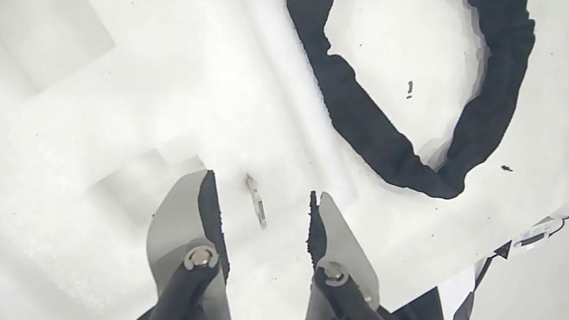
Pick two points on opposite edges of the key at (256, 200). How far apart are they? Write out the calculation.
True size ≈ 4.2 cm
Endpoints: (248, 175), (266, 228)
Apparent size = √((266 - 248)² + (228 - 175)²) = 56 px
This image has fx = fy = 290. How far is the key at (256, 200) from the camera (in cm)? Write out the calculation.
Depth = focal length · true size / apparent size = 290 · 4.2 / 56 = 21.8 cm
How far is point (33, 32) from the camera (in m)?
0.14
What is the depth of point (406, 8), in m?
0.19
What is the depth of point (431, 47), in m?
0.20
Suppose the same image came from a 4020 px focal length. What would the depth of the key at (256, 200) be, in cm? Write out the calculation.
Depth = focal length · true size / apparent size = 4020 · 4.2 / 56 = 301.5 cm
